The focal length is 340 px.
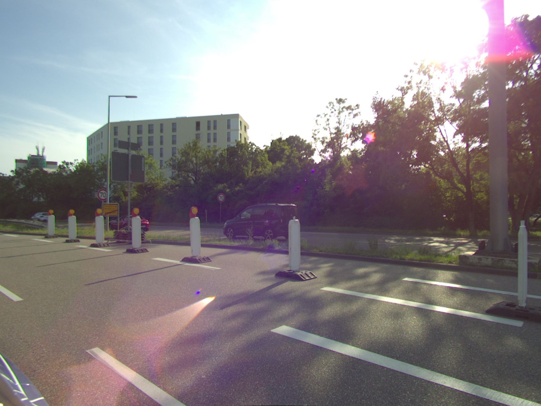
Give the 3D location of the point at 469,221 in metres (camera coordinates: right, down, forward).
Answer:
(15.03, 1.38, 25.12)

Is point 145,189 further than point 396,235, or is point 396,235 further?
point 145,189

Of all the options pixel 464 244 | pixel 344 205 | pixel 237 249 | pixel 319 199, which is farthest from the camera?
pixel 344 205

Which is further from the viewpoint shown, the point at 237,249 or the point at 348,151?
the point at 348,151

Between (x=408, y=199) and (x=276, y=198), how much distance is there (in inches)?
443

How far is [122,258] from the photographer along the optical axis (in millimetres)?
10409

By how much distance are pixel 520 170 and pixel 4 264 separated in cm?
2438

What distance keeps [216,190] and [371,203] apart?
1455cm

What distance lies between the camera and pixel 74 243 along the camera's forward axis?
15599 mm

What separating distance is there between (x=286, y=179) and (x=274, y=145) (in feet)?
77.1

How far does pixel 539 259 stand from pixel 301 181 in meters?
22.3

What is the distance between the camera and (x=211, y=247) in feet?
41.1

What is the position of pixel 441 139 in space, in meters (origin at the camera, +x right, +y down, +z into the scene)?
(12.60, -4.58, 24.60)

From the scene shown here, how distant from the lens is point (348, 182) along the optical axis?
95.1 feet

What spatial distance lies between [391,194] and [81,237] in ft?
71.8

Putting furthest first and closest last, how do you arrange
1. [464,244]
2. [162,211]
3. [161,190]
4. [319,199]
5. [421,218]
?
[161,190] → [162,211] → [319,199] → [421,218] → [464,244]

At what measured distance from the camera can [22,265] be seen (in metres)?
9.38

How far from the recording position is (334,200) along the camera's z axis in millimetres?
31003

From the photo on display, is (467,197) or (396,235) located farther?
(467,197)

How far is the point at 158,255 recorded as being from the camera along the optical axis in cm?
1075

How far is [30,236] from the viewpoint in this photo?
20.7 metres

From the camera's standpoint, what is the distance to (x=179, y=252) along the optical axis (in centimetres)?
1160

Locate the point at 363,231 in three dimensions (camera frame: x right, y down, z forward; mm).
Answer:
(6047, 1789, 21638)
